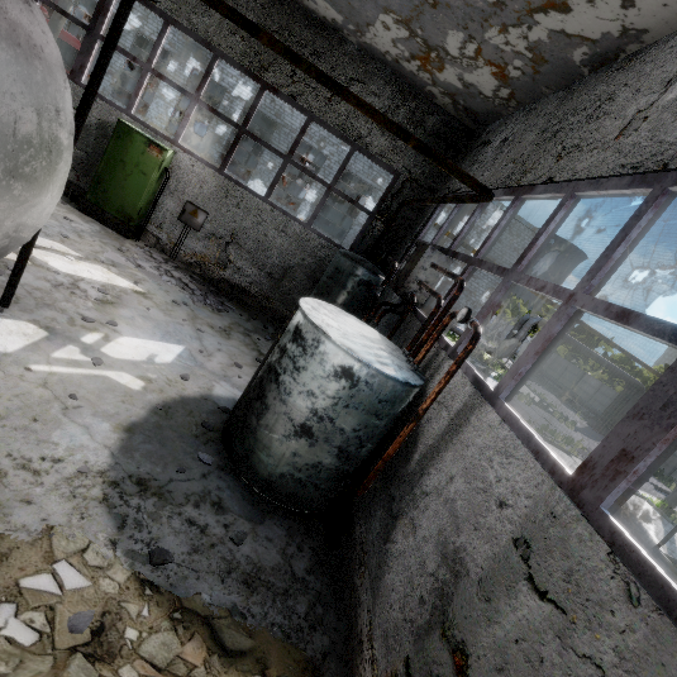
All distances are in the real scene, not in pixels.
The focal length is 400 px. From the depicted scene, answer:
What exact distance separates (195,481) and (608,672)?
3.90m

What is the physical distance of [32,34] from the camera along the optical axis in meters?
3.59

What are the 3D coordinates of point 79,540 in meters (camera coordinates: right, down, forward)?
(-2.14, 1.66, 3.33)

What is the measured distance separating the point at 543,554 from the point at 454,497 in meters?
1.07

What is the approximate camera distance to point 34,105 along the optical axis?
3600 mm

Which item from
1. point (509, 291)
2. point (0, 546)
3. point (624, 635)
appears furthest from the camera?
point (509, 291)

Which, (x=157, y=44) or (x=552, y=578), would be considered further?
(x=157, y=44)

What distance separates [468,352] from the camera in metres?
4.40

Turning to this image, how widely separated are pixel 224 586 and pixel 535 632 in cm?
262

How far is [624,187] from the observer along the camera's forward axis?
12.7ft

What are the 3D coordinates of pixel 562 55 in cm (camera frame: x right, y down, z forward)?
(321, -408, 577)

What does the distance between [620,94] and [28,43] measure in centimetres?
625

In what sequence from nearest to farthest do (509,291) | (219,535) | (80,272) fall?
(219,535)
(509,291)
(80,272)

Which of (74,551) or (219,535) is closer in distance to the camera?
(74,551)

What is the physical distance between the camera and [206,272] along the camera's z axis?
1104 cm

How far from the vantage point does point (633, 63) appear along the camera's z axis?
485cm

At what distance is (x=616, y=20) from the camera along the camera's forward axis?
15.5ft

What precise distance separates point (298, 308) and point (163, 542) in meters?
2.86

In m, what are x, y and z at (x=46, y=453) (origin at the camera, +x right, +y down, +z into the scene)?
(-2.80, 1.09, 3.83)

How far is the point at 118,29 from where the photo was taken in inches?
170

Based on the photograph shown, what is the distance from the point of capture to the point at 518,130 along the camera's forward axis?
7286mm

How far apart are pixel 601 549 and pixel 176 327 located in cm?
708

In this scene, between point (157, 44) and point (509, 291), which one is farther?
point (157, 44)
